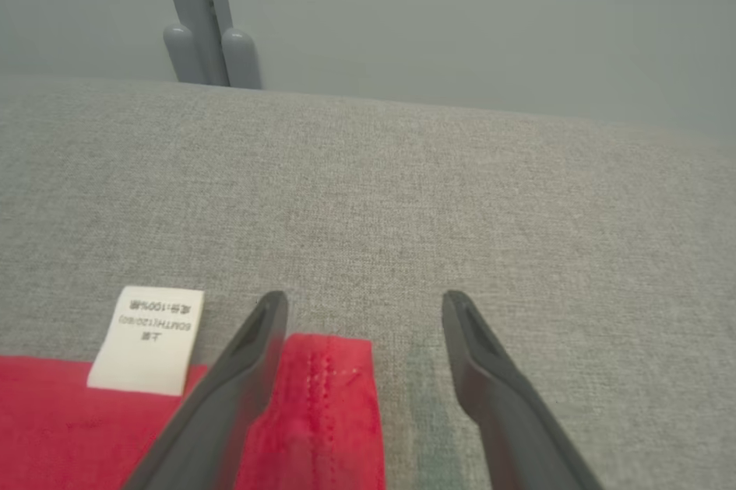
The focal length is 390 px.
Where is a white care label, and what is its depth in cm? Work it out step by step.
Pixel: (143, 356)
Endpoints: (108, 331), (191, 349)
Size in pixels = sqrt((191 - 108)^2 + (349 - 331)^2) = 85 px
Real size: about 2.5 cm
Depth = focal length * real size / size in pixels = 390 * 2.5 / 85 = 11.5 cm
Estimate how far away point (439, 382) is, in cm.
12.1
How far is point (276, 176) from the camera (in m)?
0.17
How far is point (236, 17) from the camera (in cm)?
44.8
